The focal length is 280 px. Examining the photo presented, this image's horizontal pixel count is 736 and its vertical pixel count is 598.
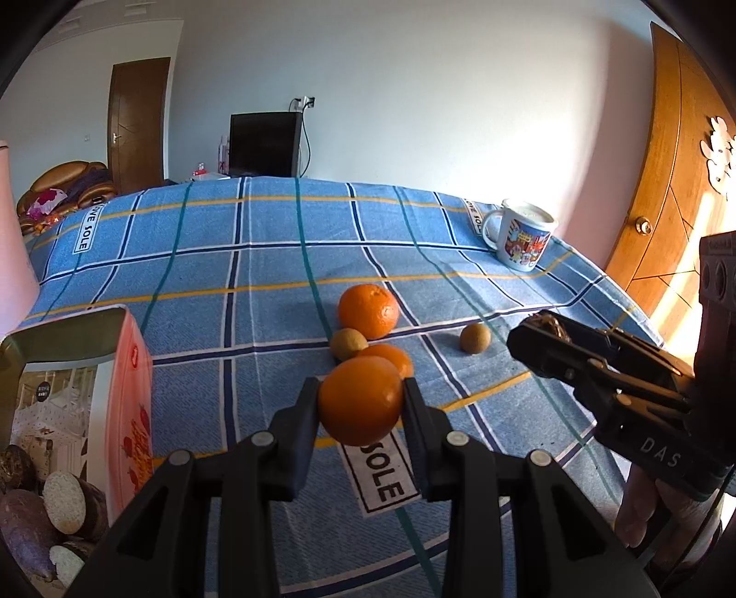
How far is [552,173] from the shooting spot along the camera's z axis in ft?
2.60

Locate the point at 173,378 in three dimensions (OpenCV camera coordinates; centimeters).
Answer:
(-12.5, 4.3, 15.5)

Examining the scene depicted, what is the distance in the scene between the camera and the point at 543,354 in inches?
4.28

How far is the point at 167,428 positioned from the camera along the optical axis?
12.7 cm

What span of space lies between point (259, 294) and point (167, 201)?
0.700 feet

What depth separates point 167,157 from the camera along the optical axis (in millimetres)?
2907

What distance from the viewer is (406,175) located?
1.20m

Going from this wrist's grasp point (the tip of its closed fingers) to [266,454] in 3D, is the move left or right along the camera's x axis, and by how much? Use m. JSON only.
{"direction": "left", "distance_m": 0.026}

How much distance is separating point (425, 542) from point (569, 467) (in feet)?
0.41

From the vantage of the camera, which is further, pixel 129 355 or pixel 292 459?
pixel 129 355

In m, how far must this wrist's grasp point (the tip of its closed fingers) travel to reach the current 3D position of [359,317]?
0.08

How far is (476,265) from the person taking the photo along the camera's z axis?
0.37m

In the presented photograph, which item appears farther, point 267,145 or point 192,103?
point 192,103

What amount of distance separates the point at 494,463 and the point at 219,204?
37.4cm

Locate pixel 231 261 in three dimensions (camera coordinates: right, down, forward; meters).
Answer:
(-0.137, -0.056, 0.275)

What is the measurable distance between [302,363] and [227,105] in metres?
2.66

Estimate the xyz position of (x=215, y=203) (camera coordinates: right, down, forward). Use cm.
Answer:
(-18.5, -14.2, 30.6)

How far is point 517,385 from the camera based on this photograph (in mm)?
197

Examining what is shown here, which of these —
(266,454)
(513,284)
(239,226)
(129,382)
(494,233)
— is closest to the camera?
(266,454)

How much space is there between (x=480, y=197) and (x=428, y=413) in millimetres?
1191

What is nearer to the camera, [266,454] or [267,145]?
[266,454]

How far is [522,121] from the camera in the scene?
76.4cm

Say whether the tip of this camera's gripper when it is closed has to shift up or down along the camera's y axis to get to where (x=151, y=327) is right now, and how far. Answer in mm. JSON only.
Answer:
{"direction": "up", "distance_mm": 25}

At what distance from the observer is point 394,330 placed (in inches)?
9.19

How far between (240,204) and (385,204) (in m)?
0.20

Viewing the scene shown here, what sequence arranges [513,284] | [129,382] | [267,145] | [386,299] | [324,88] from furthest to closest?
[267,145]
[324,88]
[513,284]
[386,299]
[129,382]

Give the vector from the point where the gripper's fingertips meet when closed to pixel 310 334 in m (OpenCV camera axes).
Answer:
(-0.038, -0.020, 0.081)
